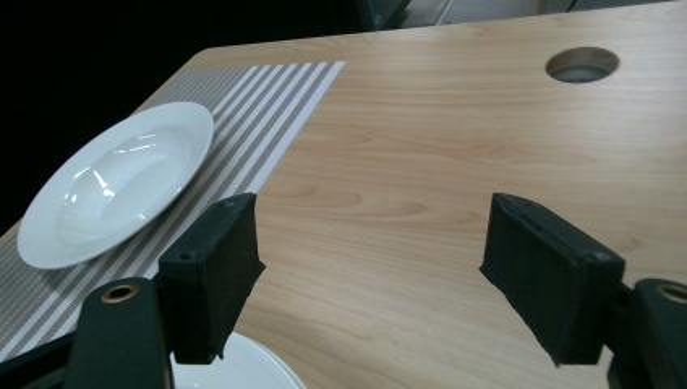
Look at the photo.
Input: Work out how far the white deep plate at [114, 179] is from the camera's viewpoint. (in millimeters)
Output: 391 millimeters.
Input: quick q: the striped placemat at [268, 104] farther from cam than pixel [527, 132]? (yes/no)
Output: Yes.
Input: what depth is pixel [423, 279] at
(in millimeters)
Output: 211 millimeters.
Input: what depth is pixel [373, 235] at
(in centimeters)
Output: 24.3 centimeters.
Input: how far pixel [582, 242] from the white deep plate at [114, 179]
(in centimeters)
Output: 44.2 centimeters.
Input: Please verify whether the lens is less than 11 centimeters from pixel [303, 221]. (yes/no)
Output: No.
